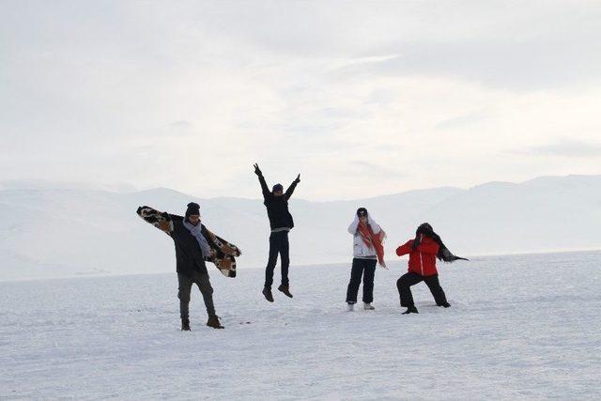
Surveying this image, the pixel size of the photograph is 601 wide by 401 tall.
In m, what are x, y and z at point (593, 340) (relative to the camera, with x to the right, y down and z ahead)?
(3.81, 1.82, 9.27)

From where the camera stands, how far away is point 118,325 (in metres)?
15.0

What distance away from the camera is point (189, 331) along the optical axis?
12641 millimetres

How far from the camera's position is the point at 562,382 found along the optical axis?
6.93 metres

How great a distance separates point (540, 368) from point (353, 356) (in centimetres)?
236

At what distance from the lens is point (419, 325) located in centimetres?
1180

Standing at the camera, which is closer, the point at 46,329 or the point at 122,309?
the point at 46,329

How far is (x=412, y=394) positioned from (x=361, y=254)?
25.8 feet

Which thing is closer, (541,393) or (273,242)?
(541,393)

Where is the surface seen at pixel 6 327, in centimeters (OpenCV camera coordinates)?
(-684, 295, 1655)

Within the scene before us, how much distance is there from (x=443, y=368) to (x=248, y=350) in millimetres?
3167

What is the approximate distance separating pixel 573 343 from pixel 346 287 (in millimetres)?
23713

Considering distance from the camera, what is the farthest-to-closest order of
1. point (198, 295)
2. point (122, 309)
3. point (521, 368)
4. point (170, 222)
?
point (198, 295)
point (122, 309)
point (170, 222)
point (521, 368)

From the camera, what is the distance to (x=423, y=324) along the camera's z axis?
11.9 meters

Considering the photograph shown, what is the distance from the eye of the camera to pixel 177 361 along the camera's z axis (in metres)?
9.40

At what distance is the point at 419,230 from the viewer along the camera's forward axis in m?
14.0

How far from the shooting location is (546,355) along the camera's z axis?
8.39 m

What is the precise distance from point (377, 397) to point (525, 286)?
17202 millimetres

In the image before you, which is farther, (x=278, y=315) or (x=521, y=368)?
(x=278, y=315)

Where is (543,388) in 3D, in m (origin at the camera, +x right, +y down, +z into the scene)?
(2.30, 1.78, 6.75)

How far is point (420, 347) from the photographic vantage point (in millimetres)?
9594

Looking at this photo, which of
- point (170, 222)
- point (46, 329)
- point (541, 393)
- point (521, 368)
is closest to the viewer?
point (541, 393)

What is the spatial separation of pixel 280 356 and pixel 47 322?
377 inches
